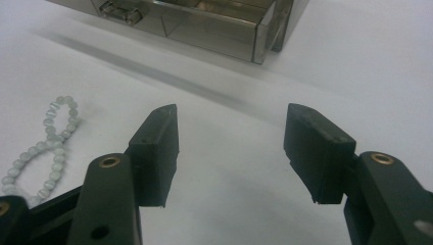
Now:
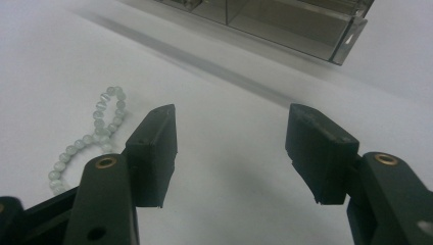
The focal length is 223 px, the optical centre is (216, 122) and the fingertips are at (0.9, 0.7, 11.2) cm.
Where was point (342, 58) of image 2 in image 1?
[262, 59]
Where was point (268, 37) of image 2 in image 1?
[201, 45]
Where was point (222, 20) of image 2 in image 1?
[162, 33]
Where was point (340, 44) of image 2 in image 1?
[255, 47]
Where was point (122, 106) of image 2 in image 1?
[74, 114]
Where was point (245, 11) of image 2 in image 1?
[188, 26]
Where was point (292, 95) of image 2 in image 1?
[232, 95]
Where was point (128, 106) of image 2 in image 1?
[81, 114]
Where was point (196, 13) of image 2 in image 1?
[140, 28]
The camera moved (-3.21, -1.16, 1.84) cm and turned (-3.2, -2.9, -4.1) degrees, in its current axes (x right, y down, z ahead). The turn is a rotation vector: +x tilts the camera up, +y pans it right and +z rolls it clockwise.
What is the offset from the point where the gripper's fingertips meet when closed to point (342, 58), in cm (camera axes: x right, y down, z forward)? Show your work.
Same point in image 1: (262, 59)
Lens distortion: small
With the camera's turn undone = (262, 59) rotated by (3.2, 2.9, 4.1) degrees = (280, 48)
Parallax in x = 280 - 342 = -62 px
Pixels from centre = 280 - 216 = 64 px
Depth = (focal length * move right - pixels from centre * move ahead) / parallax = (223 * (-3.21) - 64 * 1.84) / (-62) = (-715.83 - 117.76) / (-62) = -833.59 / (-62) = 13.4 cm
Right of the camera = (x - centre x) * depth / focal length = (342 - 216) * 13.4 / 223 = 7.6 cm
Down from the camera = (y - centre y) * depth / focal length = (58 - 122) * 13.4 / 223 = -3.8 cm
From the fingertips = (right, down, depth) - fingertips = (7.6, -3.8, 13.4) - (0.9, 0.7, 11.2) = (6.7, -4.5, 2.2) cm
Between the fingers? no
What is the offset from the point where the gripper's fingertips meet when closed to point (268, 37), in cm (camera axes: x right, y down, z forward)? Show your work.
Same point in image 1: (201, 45)
Lens distortion: small
With the camera's turn undone = (201, 45) rotated by (3.2, 2.9, 4.1) degrees = (218, 30)
Parallax in x = 218 - 268 = -50 px
Pixels from centre = 218 - 216 = 2 px
Depth = (focal length * move right - pixels from centre * move ahead) / parallax = (223 * (-3.21) - 2 * 1.84) / (-50) = (-715.83 - 3.68) / (-50) = -719.51 / (-50) = 14.4 cm
Right of the camera = (x - centre x) * depth / focal length = (268 - 216) * 14.4 / 223 = 3.4 cm
Down from the camera = (y - centre y) * depth / focal length = (37 - 122) * 14.4 / 223 = -5.5 cm
From the fingertips = (right, down, depth) - fingertips = (3.4, -5.5, 14.4) - (0.9, 0.7, 11.2) = (2.5, -6.2, 3.2) cm
Between the fingers? no
